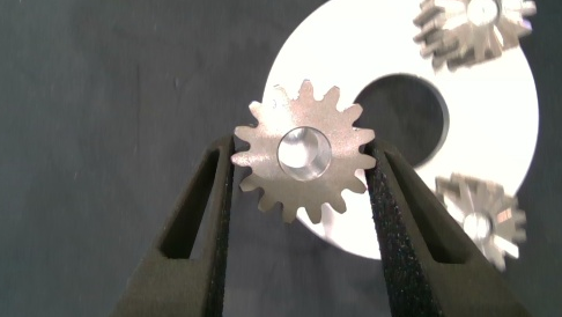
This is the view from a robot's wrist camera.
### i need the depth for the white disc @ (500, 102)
194 millimeters.

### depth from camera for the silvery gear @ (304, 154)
119 millimeters.

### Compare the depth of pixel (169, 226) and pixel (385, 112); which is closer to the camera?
Pixel (169, 226).

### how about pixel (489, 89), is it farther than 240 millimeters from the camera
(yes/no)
No.

